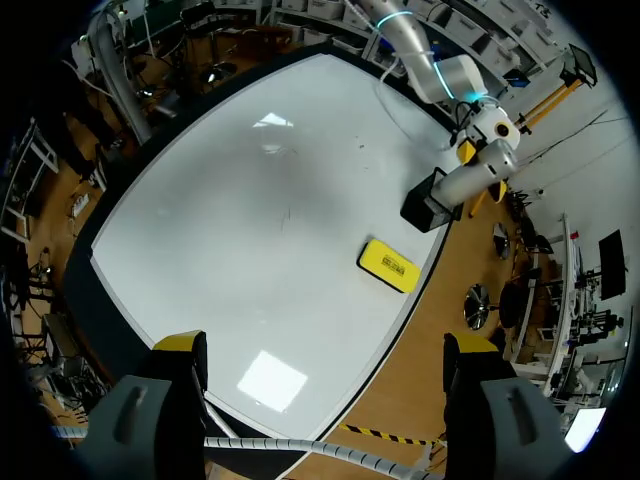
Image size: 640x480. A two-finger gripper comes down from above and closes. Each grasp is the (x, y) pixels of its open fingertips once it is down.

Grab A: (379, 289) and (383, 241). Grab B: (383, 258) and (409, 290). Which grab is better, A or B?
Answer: A

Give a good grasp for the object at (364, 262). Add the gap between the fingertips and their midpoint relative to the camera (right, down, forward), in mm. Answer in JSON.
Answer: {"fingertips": [[391, 299], [404, 252]], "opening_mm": 89, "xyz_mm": [129, 54, 355]}

